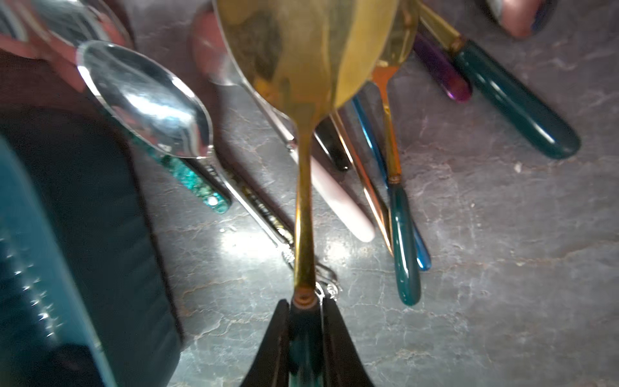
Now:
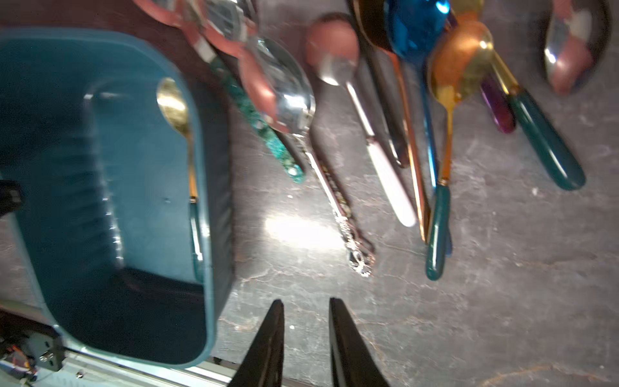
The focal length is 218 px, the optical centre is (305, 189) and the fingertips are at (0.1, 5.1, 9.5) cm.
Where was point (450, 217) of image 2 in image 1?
[418, 221]
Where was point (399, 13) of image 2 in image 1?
out of view
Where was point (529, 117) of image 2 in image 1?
[485, 75]
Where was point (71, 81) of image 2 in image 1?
out of view
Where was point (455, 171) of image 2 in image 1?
[410, 162]
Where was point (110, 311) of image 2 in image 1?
out of view
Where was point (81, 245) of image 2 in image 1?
out of view
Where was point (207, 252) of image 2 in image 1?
[92, 334]
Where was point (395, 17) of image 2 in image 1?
out of view
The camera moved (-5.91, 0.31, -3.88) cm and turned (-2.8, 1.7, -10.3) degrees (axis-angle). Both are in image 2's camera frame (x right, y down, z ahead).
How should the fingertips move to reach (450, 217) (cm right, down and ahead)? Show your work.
Same point in image 1: (418, 221)
Lens distortion: small
Corrected for the turn = (418, 221) rotated by (2.8, -1.7, 10.3) degrees = (403, 228)
Disparity in x = 403 - 450 = -47 px
Pixels from centre = 403 - 305 = 98 px
Depth = (focal length · move right - pixels from centre · move ahead) / disparity = (218 · (-5.91) - 98 · (-3.88)) / (-47) = (-1288.38 - (-380.24)) / (-47) = -908.14 / (-47) = 19.3 cm
Right of the camera ≈ 12.9 cm
Down from the camera ≈ 2.3 cm
From the fingertips = (right, down, depth) - fingertips = (12.9, 2.3, 19.3) - (0.1, 5.1, 9.5) = (12.8, -2.8, 9.8) cm
Is that point where the fingertips would close? no
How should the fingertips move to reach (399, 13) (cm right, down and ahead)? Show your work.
Same point in image 1: out of view, so can't triangulate
Depth ≈ 13.9 cm
Right of the camera ≈ 6.0 cm
Down from the camera ≈ -10.5 cm
From the fingertips = (right, down, depth) - fingertips = (6.0, -10.5, 13.9) - (0.1, 5.1, 9.5) = (5.9, -15.6, 4.4) cm
Is that point where the fingertips would close? no
